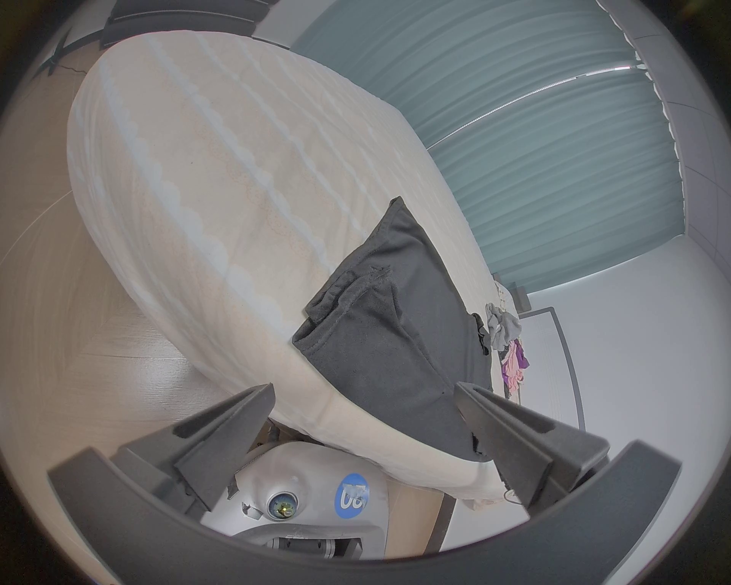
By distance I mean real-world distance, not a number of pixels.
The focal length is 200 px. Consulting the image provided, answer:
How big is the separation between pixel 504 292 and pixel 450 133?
134.5cm

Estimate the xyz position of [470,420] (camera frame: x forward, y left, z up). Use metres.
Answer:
(0.076, -0.049, -0.060)

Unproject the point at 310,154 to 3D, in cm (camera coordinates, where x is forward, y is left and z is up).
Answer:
(20.8, 6.7, 16.9)

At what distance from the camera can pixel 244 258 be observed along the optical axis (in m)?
0.128

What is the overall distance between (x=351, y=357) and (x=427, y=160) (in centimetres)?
109.0

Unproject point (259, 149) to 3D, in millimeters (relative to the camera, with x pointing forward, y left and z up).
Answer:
(153, 103, 139)

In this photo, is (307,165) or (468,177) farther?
(468,177)

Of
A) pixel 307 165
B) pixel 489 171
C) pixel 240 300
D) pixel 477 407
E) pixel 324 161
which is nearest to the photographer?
pixel 477 407

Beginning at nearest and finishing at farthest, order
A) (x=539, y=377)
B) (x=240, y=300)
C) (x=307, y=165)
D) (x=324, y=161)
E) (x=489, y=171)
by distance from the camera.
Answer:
(x=240, y=300) < (x=307, y=165) < (x=324, y=161) < (x=539, y=377) < (x=489, y=171)

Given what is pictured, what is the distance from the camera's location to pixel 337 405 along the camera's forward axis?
0.541ft

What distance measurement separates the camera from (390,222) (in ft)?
0.993

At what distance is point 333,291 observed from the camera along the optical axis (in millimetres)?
182

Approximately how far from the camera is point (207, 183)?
0.370 feet

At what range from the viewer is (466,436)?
0.308 meters

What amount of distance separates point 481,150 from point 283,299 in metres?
1.790

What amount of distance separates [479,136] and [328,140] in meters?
1.590

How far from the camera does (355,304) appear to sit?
0.195 meters

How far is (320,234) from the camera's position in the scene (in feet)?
0.614

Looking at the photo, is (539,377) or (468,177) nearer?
(539,377)

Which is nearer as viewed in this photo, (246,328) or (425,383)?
(246,328)

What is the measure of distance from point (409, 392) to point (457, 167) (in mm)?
1731

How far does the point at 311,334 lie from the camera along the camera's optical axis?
0.151 m

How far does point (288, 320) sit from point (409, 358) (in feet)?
0.504
